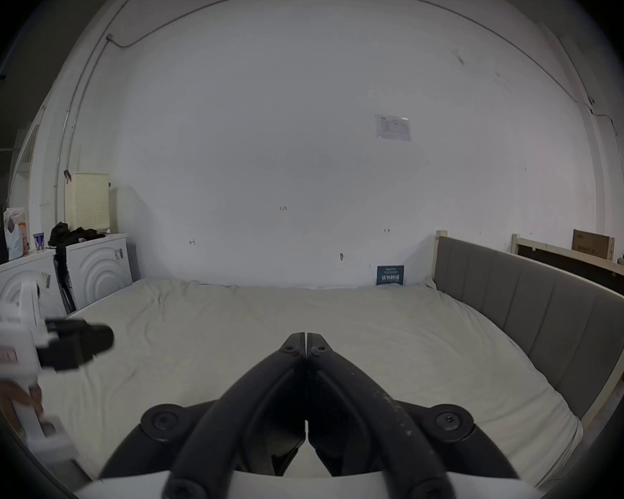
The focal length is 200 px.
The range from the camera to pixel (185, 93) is 102 cm.
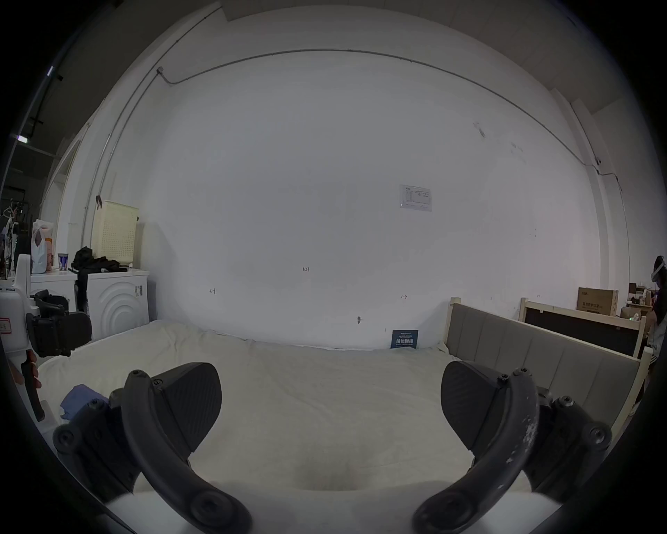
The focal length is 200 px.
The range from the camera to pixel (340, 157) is 117 cm.
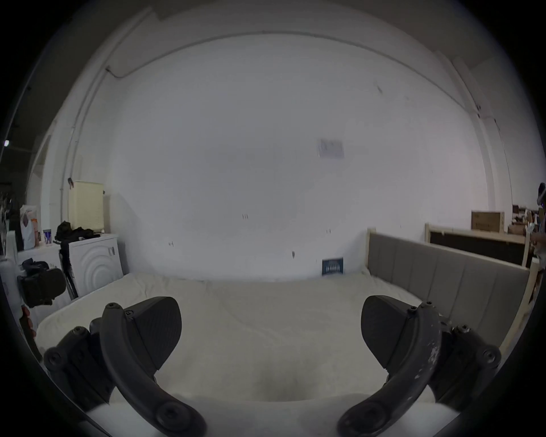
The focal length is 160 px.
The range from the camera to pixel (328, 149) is 115 cm.
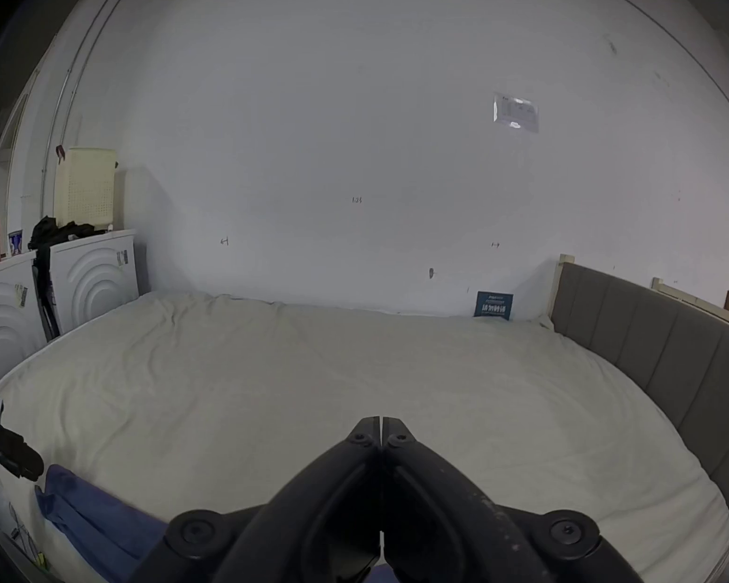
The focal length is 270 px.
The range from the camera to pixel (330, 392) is 55 cm.
